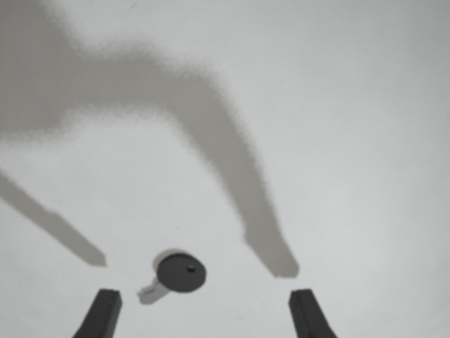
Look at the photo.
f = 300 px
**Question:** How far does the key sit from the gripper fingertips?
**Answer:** 1.7 centimetres

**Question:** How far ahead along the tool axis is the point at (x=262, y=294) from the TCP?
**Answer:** 1.0 centimetres

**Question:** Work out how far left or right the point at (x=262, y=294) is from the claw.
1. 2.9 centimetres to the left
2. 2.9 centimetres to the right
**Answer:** 2

